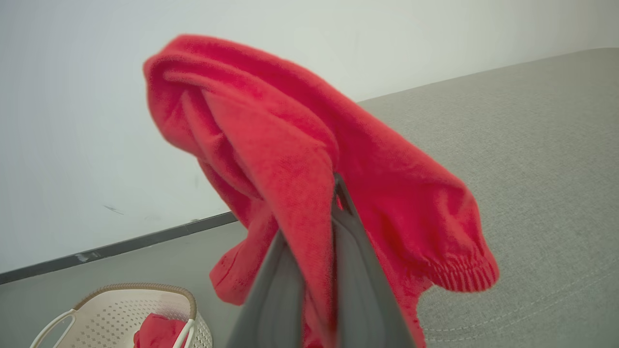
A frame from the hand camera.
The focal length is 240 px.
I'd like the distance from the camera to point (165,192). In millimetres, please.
roughly 698 mm
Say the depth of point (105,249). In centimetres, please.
roughly 75.7 cm
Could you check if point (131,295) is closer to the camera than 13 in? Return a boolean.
false
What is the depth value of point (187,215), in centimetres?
roughly 76.2 cm
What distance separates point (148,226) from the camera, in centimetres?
roughly 75.7 cm
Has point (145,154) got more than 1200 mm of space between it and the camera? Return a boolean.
false
